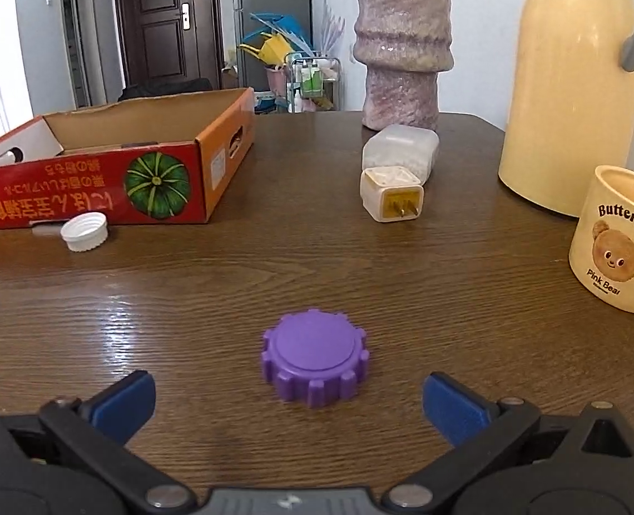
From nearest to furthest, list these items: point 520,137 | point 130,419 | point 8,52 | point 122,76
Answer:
1. point 130,419
2. point 520,137
3. point 8,52
4. point 122,76

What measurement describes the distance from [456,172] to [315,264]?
239mm

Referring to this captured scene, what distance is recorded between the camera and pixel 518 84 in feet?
1.173

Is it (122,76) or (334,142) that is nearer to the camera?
(334,142)

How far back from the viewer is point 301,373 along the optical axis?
0.185 m

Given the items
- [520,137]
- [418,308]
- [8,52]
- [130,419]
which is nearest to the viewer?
[130,419]

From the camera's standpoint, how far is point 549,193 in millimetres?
356

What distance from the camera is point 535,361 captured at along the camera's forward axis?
20.8cm

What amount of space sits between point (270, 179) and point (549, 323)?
0.290 meters

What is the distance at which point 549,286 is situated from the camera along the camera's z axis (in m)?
0.267

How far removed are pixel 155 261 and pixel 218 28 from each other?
4.694m

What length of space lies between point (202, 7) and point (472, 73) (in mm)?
4240

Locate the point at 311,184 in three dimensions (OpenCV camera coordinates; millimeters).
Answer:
(-5, -71, 400)

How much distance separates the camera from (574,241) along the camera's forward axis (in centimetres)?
28.4

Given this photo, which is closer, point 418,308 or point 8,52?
point 418,308

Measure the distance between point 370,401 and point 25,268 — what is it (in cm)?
29.0

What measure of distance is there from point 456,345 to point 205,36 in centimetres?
483.6

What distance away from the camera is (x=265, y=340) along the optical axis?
0.676 ft

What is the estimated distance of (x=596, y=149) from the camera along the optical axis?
0.313 metres

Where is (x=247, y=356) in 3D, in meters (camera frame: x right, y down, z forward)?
(-0.037, 0.053, 0.215)

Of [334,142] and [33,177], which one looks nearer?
[33,177]

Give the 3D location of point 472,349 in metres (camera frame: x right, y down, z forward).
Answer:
(0.088, 0.051, 0.218)

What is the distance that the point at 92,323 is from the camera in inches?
9.15
